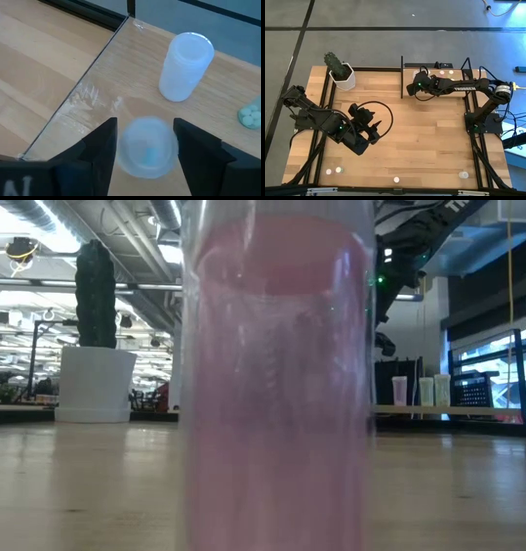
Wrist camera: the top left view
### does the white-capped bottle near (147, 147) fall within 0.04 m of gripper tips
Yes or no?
Yes.

